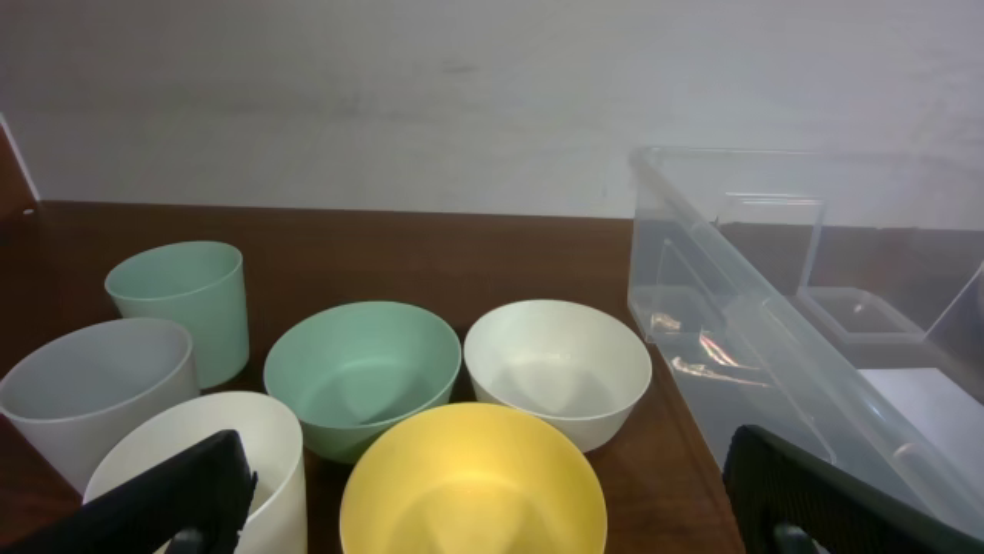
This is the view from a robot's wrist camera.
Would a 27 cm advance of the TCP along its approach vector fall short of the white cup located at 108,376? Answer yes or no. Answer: No
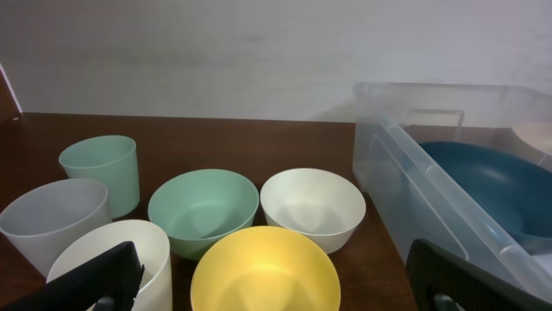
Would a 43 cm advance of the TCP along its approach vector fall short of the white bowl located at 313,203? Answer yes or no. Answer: No
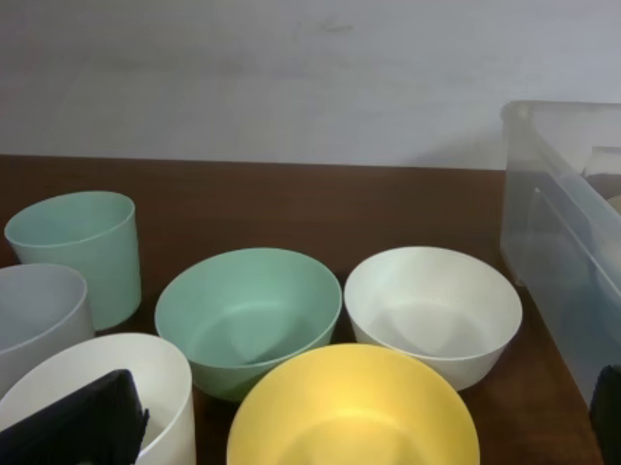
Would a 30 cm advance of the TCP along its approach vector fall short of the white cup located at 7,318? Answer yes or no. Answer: No
